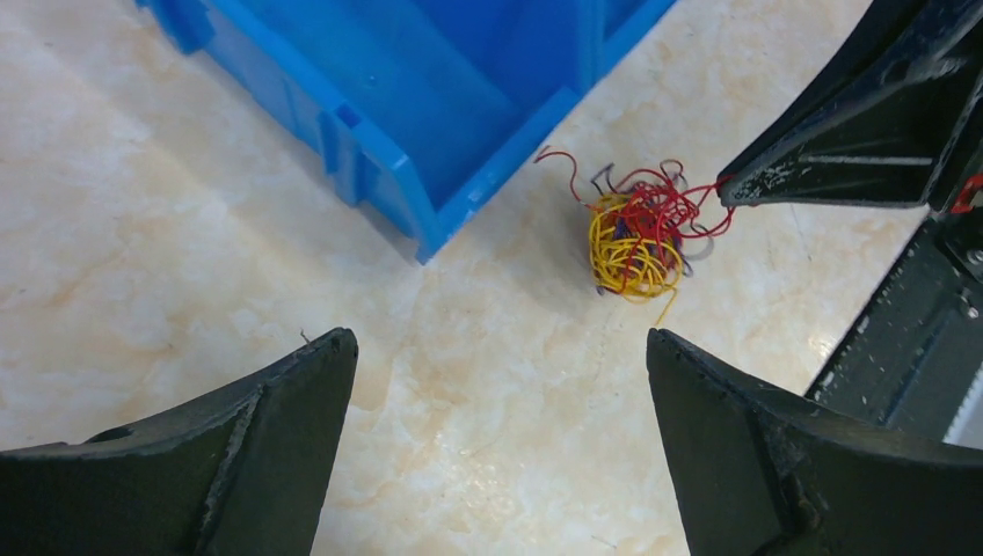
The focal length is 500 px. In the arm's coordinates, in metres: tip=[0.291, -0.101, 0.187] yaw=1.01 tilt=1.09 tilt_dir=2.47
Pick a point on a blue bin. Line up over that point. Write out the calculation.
Blue bin: pixel (424, 87)
Where the gripper would land: (442, 365)
Error right in the picture ≈ -0.018 m
Error up in the picture ≈ 0.188 m
Picture right, in the arm's axes = (cos(yaw), sin(yaw)) = (cos(1.01), sin(1.01)) = (0.532, 0.847)
Picture up, in the arm's axes = (-sin(yaw), cos(yaw)) = (-0.847, 0.532)
Move = error right · picture right + error up · picture up = -0.018 · (0.532, 0.847) + 0.188 · (-0.847, 0.532) = (-0.169, 0.085) m
Goal = tip + move = (0.291, -0.101) + (-0.169, 0.085) = (0.122, -0.016) m
Length of the move = √((-0.169)² + 0.085²) = 0.189 m
Lined up before moving (within 0.02 m)? 0.189 ≥ 0.02, so no
